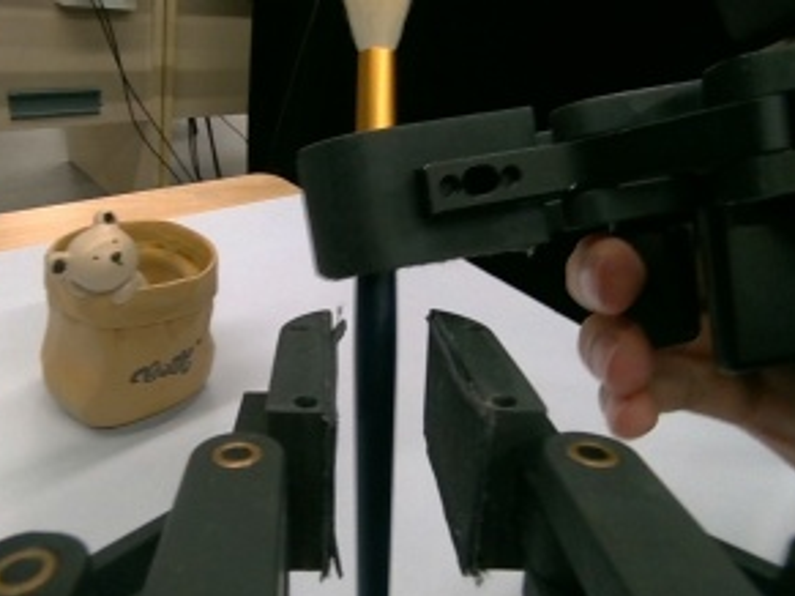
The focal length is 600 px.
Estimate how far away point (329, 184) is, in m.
0.097
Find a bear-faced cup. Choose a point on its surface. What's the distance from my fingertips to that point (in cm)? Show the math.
Where the fingertips would meet: at (370, 367), depth: about 11.4 cm
Bear-faced cup: at (127, 323), depth: about 25.4 cm
Ahead = object depth - fingertip depth = 25.4 - 11.4 = 14.0 cm
Right of the fingertips: about -9.2 cm
Down from the fingertips: about -0.9 cm
Distance = sqrt(ahead^2 + right^2 + down^2) = sqrt(14.0^2 + (-9.2)^2 + (-0.9)^2) = 16.8 cm
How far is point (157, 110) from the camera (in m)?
1.527
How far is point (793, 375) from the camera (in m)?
0.161
